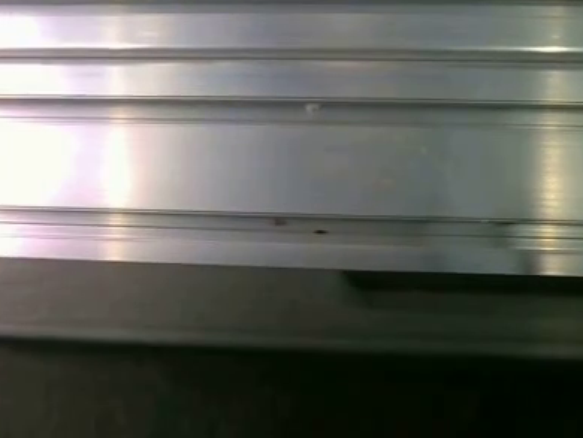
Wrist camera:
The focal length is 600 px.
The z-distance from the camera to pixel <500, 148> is 20.7 centimetres.
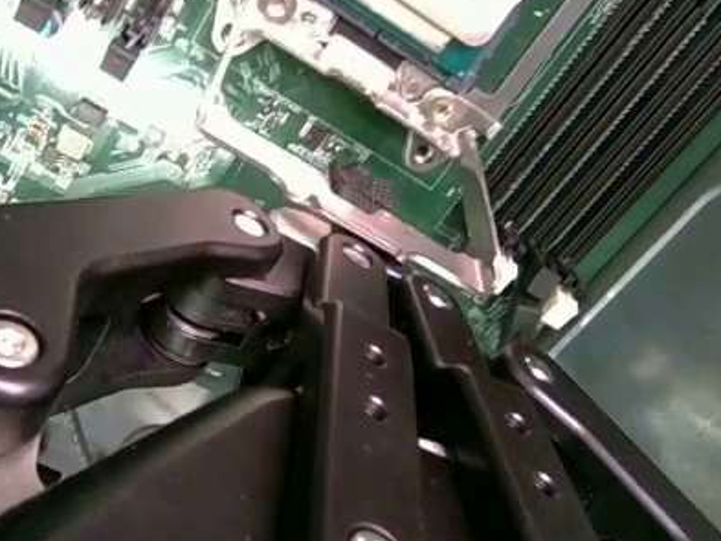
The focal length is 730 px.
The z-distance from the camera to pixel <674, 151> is 18.8 centimetres.
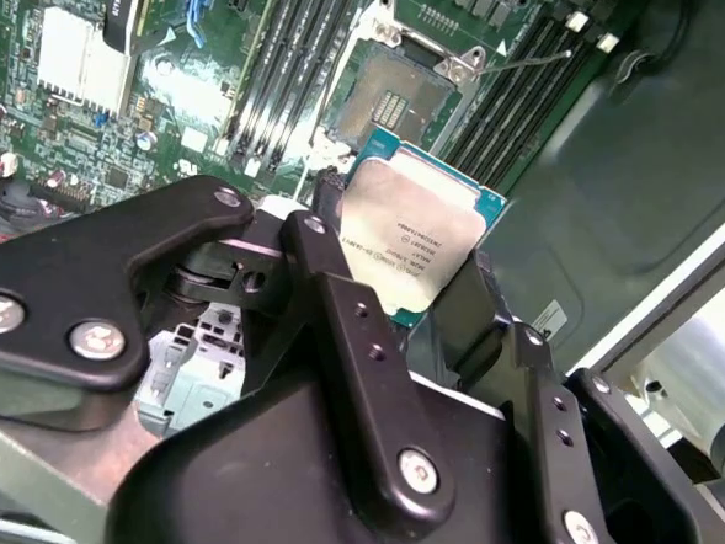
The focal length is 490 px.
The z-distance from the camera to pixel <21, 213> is 30.8 centimetres.
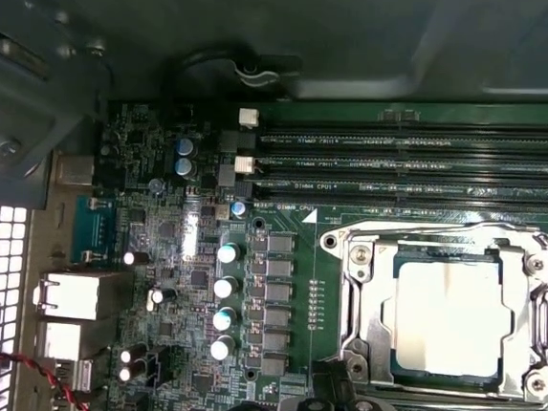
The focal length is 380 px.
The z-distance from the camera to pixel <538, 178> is 15.2 centimetres.
